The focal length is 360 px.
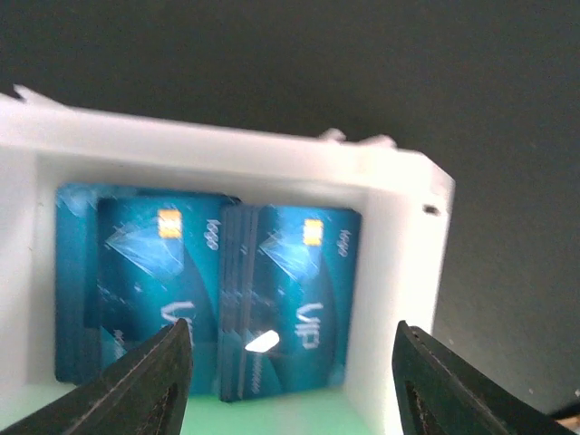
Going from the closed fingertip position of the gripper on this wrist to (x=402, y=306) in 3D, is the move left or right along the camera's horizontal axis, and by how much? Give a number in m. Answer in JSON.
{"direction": "right", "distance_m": 0.047}

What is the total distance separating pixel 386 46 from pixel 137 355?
173 millimetres

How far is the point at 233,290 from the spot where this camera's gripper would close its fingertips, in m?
0.06

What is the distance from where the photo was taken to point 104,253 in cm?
13.5

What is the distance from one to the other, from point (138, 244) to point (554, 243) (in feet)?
0.72

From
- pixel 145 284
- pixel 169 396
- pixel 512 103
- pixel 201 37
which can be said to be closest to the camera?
pixel 169 396

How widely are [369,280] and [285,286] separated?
1.53 inches

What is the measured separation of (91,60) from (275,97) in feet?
0.27

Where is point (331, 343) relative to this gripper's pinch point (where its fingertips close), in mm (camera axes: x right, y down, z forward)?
(19, 24, 69)

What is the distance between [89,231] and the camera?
5.45 inches

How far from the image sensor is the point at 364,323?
0.527 feet

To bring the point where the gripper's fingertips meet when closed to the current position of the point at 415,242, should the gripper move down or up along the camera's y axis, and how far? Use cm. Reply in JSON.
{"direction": "up", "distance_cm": 2.4}

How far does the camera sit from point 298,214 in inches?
5.83

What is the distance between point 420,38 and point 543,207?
4.56 inches

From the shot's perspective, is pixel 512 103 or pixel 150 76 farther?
pixel 512 103

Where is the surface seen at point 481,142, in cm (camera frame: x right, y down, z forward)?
(10.3, -4.2, 18.5)

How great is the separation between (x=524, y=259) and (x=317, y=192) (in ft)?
0.42

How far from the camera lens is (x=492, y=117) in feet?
0.61

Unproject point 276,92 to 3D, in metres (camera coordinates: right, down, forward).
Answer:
(-0.006, -0.062, 0.168)

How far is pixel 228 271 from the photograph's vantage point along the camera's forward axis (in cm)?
14.3

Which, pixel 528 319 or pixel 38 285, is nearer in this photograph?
pixel 38 285

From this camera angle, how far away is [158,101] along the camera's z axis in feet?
0.53

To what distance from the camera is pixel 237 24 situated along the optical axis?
0.527ft

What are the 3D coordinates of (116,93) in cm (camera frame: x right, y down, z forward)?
(-7.8, -5.8, 15.6)

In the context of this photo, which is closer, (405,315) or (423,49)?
(405,315)

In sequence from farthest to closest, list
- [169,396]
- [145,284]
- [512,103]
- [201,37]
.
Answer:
[512,103]
[201,37]
[145,284]
[169,396]

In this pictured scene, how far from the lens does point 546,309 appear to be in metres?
0.20
